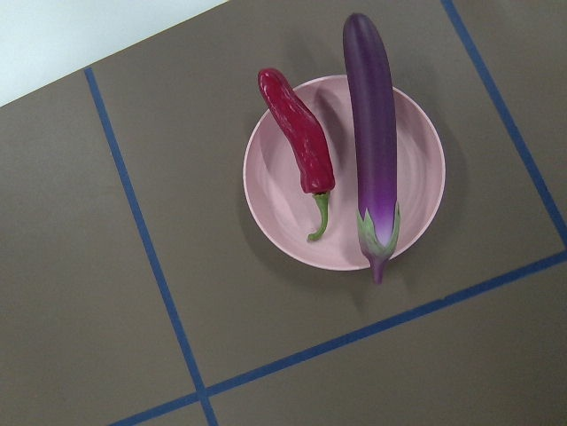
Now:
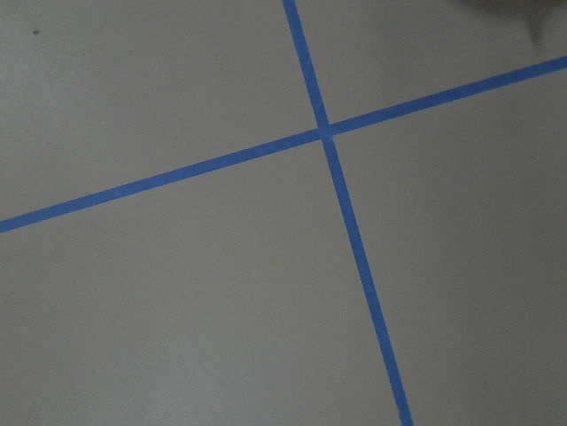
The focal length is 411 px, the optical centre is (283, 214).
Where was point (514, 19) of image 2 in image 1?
[339, 292]
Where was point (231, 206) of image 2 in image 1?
out of view
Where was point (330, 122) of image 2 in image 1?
[206, 385]
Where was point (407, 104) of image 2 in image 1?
[263, 367]
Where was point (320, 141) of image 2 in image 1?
[199, 402]
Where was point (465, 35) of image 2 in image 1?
[303, 309]
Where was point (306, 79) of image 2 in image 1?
[183, 352]
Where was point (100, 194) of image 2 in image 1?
out of view
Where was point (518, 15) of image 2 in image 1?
[342, 289]
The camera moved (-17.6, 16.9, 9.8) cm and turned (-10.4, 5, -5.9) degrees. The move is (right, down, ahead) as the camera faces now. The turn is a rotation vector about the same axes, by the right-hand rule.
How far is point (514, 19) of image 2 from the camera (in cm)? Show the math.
Match in image 1: (339, 292)
Lens distortion: small
Without the rotation = (339, 292) rotated by (10.4, -5, 5.9) degrees = (298, 220)
Parallax in x = 298 − 514 = -216 px
Pixels from centre = 298 − 283 = 15 px
Depth = (focal length × move right − pixels from centre × move ahead) / parallax = (411 × (-17.6) − 15 × 9.8) / (-216) = (-7233.6 − 147) / (-216) = -7380.6 / (-216) = 34.2 cm
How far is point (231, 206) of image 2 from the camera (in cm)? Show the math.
Match in image 1: out of view, so can't triangulate
Depth ≈ 36.3 cm
